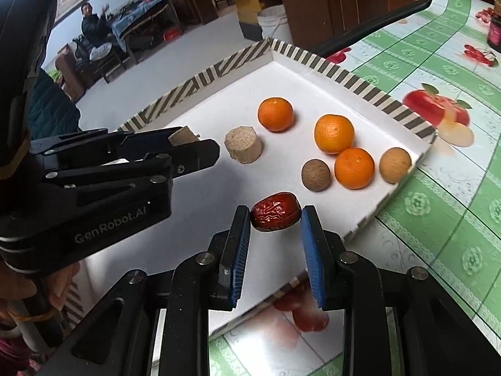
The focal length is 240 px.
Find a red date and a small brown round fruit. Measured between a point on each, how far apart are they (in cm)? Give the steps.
Red date: pixel (276, 212), depth: about 11.7 cm
Small brown round fruit: pixel (314, 172), depth: about 16.7 cm
Gap across the image: about 3.3 cm
Depth gap = 16.7 - 11.7 = 5.0 cm
Total distance = sqrt(gap across the image^2 + depth gap^2) = sqrt(3.3^2 + 5.0^2) = 6.0 cm
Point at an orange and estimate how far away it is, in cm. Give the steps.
Location: (333, 131)
Opposite edges: (314, 132), (354, 136)
Apparent size = sqrt((354 - 314)^2 + (136 - 132)^2) = 40 px
Physical size: about 3.1 cm
Depth = focal length * physical size / apparent size = 240 * 3.1 / 40 = 18.6 cm
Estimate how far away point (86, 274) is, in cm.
16.0
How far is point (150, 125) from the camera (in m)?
0.245
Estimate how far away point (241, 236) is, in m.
0.095
